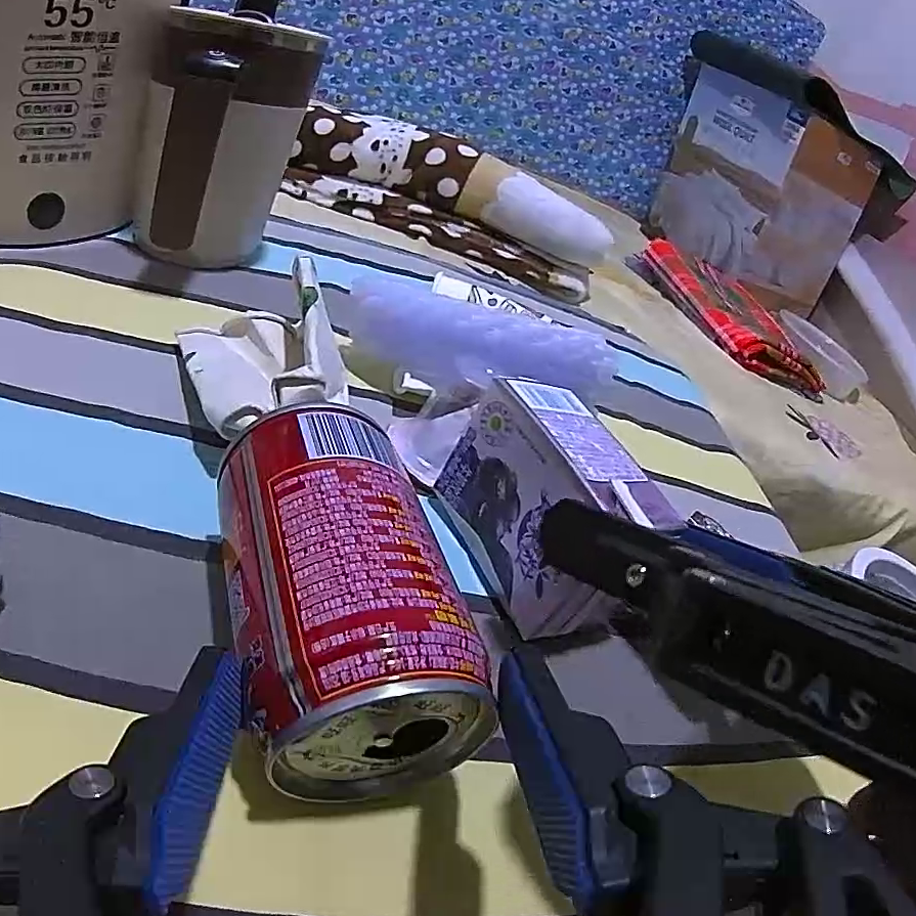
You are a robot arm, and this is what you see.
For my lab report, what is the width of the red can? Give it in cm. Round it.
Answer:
4 cm.
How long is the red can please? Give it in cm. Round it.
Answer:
9 cm.
